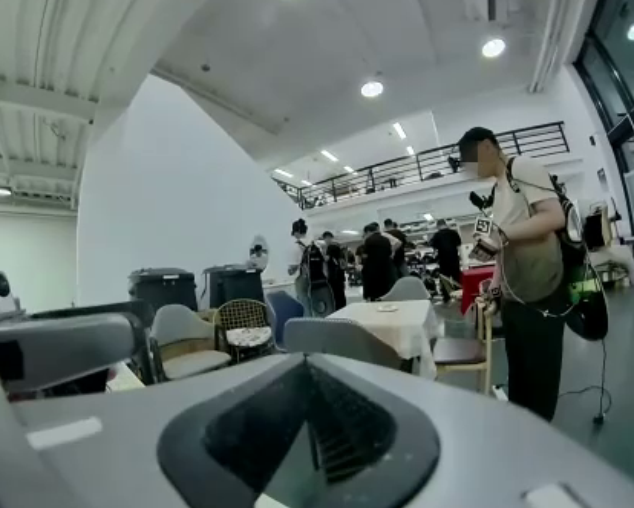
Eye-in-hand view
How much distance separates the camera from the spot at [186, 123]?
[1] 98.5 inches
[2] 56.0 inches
[1] 98.5 inches
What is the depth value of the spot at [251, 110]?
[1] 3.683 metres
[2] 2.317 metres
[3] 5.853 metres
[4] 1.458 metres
[3] 5.853 metres
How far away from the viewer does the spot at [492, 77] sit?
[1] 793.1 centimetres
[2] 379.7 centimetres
[2] 379.7 centimetres
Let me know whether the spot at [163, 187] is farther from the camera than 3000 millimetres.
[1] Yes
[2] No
[2] No
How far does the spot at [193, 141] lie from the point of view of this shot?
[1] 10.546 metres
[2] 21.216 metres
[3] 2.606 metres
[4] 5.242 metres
[3] 2.606 metres
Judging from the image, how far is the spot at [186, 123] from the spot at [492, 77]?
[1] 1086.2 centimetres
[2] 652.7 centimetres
[2] 652.7 centimetres
